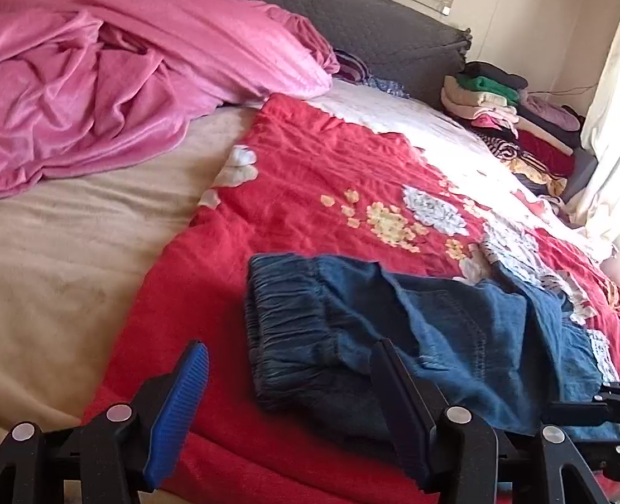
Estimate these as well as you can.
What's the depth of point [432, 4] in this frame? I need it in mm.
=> 1834
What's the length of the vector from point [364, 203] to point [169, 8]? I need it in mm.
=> 467
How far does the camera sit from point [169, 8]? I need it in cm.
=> 44.1
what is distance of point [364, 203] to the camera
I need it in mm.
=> 423
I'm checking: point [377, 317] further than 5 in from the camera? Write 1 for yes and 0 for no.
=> 1
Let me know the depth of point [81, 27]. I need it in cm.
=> 32.4
